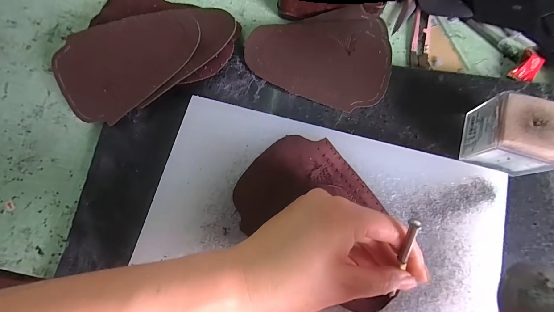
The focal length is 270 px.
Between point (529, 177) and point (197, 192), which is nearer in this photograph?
point (197, 192)

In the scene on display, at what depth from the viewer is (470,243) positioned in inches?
8.85

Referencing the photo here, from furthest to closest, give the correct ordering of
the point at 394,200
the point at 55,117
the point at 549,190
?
1. the point at 55,117
2. the point at 549,190
3. the point at 394,200

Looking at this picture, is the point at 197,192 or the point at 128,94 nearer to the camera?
the point at 197,192

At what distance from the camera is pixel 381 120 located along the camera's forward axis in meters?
0.28

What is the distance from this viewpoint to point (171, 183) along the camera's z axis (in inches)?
9.42

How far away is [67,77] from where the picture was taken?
281 mm

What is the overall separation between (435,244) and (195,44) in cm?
29.8

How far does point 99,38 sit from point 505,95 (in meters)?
0.40

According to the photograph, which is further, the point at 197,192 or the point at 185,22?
the point at 185,22

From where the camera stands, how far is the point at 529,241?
25.3 centimetres

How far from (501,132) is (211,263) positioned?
251 mm

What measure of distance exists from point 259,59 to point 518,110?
24.2 centimetres

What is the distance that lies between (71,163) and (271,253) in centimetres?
27.1

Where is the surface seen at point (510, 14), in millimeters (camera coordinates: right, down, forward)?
(284, -172, 326)

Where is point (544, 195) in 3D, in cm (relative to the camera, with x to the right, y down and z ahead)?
(26.2, 3.8, 26.2)

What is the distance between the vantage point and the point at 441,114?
0.934 ft

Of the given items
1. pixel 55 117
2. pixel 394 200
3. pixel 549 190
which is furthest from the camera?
pixel 55 117

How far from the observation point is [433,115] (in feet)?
0.93

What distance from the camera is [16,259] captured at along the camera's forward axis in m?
0.28

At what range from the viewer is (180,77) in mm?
277

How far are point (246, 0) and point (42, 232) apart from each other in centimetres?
36.0

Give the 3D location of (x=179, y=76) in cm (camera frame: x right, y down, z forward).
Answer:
(-10.0, -8.2, 27.7)
